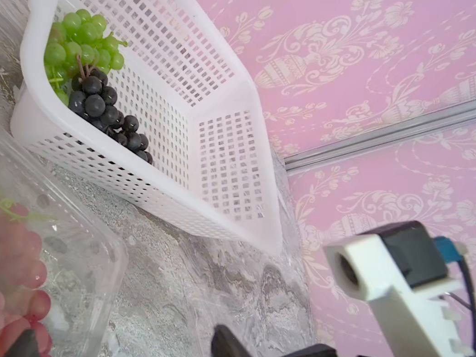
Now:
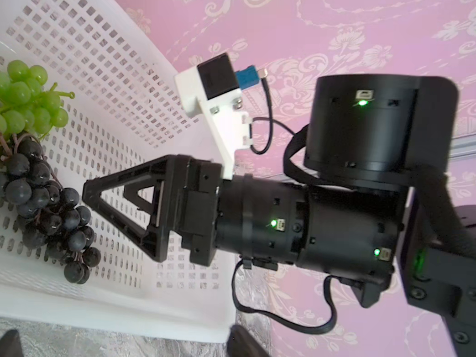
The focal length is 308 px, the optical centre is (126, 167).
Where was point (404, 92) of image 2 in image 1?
moved
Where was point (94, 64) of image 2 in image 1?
[141, 19]
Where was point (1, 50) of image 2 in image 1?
[65, 6]
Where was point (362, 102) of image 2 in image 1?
moved
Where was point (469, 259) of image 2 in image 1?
moved
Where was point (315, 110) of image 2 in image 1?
moved
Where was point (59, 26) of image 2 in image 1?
out of view
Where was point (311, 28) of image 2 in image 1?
out of view
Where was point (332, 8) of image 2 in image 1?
out of view
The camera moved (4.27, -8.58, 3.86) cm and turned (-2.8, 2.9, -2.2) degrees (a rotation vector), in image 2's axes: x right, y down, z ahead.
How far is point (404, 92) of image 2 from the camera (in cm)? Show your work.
In image 1: it moved, so can't triangulate
Depth by eye: about 16.2 cm
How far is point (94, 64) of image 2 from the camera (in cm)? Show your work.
In image 1: (141, 19)
Lens distortion: small, but non-square pixels can throw off triangulation
Depth by eye: about 33.6 cm
